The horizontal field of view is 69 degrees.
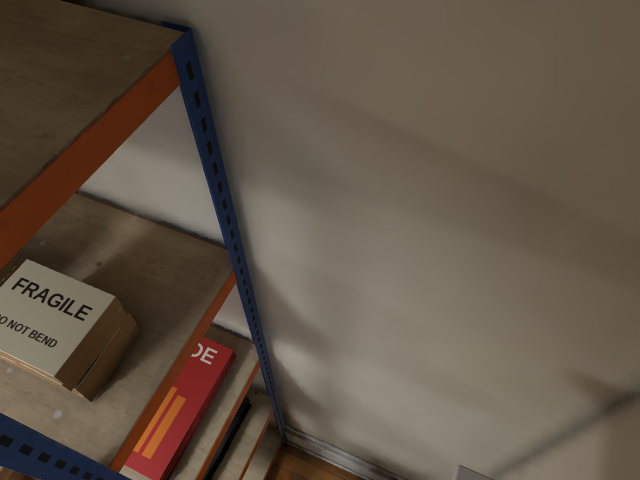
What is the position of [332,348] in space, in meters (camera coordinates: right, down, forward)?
(0.027, 0.238, 1.027)

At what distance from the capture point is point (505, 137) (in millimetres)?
447

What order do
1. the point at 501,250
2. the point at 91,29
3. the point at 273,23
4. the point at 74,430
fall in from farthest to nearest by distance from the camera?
the point at 74,430 > the point at 501,250 > the point at 91,29 > the point at 273,23

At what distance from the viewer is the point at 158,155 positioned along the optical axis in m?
0.717

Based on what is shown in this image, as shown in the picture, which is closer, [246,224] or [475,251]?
[475,251]

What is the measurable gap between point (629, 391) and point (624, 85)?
51.9cm

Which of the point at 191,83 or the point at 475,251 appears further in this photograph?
the point at 475,251

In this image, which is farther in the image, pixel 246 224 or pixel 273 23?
pixel 246 224

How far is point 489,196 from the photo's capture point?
1.679 feet

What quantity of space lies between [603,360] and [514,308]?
14.9 cm

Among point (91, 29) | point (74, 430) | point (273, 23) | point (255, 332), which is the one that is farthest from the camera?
point (255, 332)

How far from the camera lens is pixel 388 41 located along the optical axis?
0.420 meters

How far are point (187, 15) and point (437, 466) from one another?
1381 mm

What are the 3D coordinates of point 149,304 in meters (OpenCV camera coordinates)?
(-0.285, 0.108, 0.783)

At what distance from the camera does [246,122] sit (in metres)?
0.579

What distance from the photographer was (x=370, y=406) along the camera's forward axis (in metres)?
1.227

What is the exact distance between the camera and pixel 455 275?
0.645 m

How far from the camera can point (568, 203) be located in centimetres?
47.6

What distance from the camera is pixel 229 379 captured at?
3.737ft

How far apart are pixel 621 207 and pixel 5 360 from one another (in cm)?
81.7

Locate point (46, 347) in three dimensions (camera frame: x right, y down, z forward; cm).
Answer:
(-35.7, 14.0, 61.2)

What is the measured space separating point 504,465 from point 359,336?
576 mm

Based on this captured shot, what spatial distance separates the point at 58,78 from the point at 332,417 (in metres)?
1.266
